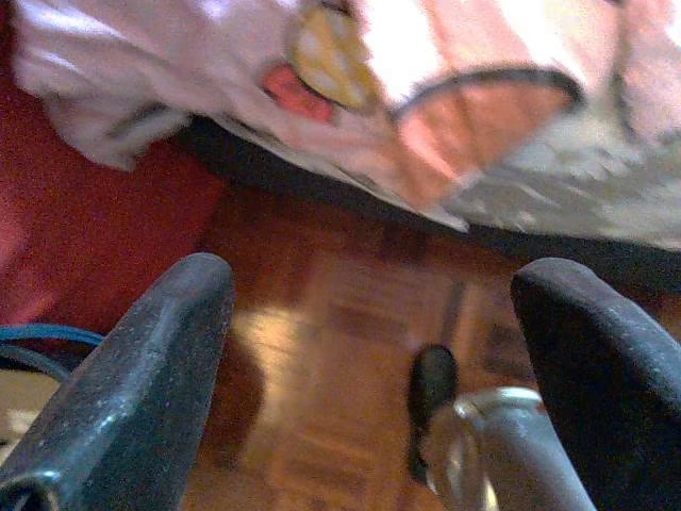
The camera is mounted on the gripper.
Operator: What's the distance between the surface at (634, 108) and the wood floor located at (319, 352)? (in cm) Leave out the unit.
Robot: 52.3
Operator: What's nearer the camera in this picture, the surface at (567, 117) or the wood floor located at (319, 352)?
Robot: surface at (567, 117)
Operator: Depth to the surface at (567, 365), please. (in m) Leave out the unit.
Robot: 0.079
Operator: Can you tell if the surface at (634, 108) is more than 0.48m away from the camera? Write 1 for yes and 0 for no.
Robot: 0
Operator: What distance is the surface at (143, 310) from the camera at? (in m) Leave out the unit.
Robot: 0.071
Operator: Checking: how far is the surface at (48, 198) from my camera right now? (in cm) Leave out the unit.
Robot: 39.1
